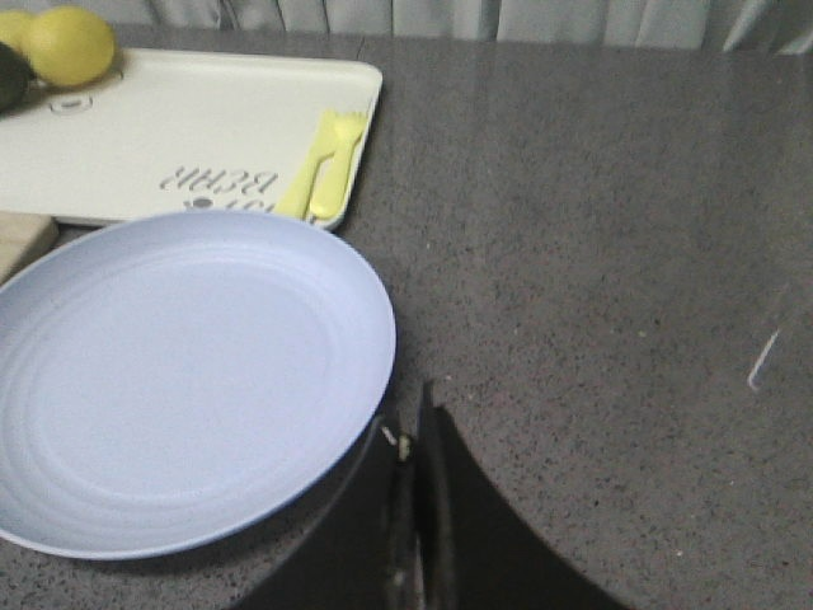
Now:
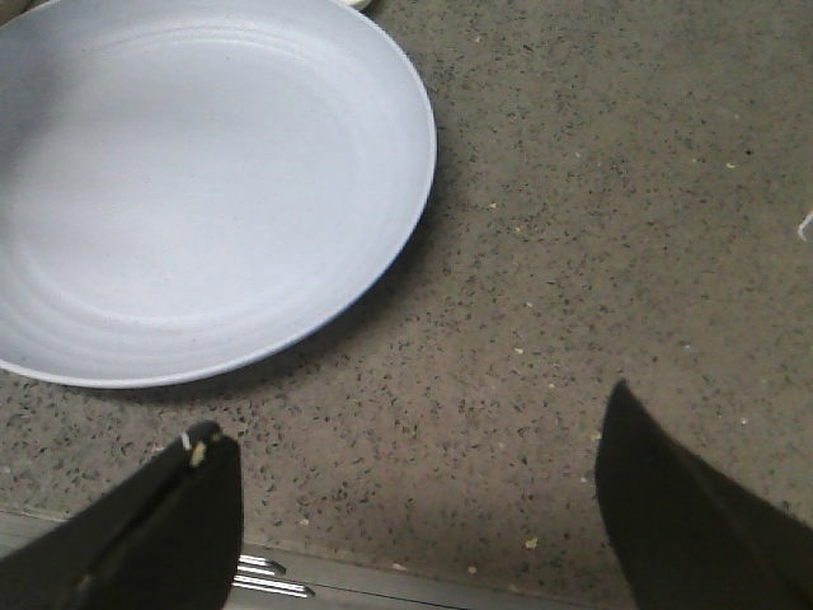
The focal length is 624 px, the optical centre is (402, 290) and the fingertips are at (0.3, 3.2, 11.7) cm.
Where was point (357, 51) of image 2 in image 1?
[329, 261]
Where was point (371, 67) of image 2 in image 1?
[341, 273]
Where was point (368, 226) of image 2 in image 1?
[343, 401]
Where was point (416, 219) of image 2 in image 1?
[382, 392]
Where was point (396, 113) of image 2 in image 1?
[363, 306]
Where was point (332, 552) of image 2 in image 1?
out of view
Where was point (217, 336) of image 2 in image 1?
[213, 507]
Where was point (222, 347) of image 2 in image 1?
[218, 517]
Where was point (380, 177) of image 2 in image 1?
[351, 359]
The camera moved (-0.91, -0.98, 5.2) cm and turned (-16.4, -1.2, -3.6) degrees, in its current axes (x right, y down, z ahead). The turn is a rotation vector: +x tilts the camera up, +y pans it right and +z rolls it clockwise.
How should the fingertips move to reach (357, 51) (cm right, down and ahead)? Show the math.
Same point in image 1: (329, 261)
Lens distortion: small, but the shift is too small to rely on once the turn is undone
Depth ≈ 30.7 cm
Right of the camera = (x - centre x) × depth / focal length = (357 - 402) × 30.7 / 624 = -2.2 cm
Down from the camera = (y - centre y) × depth / focal length = (51 - 290) × 30.7 / 624 = -11.8 cm
From the fingertips = (right, down, depth) - fingertips = (-2.2, -11.8, 30.7) - (0.3, 3.2, 11.7) = (-2.5, -15.0, 19.0) cm
If I closed now, would that point be between the fingertips? no
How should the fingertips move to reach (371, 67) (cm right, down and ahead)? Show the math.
Same point in image 1: (341, 273)
Lens distortion: small, but the shift is too small to rely on once the turn is undone
Depth ≈ 30.3 cm
Right of the camera = (x - centre x) × depth / focal length = (371 - 402) × 30.3 / 624 = -1.5 cm
Down from the camera = (y - centre y) × depth / focal length = (67 - 290) × 30.3 / 624 = -10.8 cm
From the fingertips = (right, down, depth) - fingertips = (-1.5, -10.8, 30.3) - (0.3, 3.2, 11.7) = (-1.8, -14.0, 18.6) cm
If I closed now, would that point be between the fingertips? no
